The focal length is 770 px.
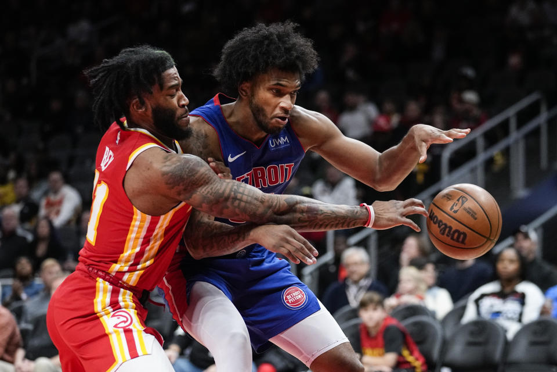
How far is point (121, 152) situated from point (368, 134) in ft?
24.7

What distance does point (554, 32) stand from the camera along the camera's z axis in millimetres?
11453

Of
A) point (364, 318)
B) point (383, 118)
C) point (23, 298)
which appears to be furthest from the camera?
point (383, 118)

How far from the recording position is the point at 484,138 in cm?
1053

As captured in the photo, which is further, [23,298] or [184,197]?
[23,298]

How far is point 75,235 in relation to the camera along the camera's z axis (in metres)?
11.4

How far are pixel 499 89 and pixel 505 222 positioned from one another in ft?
6.95

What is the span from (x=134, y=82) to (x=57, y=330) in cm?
127

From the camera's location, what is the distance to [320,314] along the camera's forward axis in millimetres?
4352

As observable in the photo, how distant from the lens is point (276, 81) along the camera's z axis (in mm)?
4117

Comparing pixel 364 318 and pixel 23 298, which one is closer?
pixel 364 318

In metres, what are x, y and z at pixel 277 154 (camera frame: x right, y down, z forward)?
(-0.01, -0.18, 4.42)

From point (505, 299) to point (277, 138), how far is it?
3981 millimetres

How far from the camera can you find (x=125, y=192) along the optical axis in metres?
3.65

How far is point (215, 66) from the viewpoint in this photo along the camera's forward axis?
4609mm

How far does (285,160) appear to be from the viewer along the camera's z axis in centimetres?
448

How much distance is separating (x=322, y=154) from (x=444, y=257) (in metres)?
5.75

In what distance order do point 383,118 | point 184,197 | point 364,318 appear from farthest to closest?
point 383,118 → point 364,318 → point 184,197

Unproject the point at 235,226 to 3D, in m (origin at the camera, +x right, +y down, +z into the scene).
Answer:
(-0.22, 0.21, 3.99)

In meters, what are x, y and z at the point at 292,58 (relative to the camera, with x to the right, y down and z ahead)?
(0.08, -0.68, 4.12)

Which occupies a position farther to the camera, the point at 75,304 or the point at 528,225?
the point at 528,225

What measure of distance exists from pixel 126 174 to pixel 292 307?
4.24 feet

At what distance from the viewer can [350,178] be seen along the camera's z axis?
32.3 feet
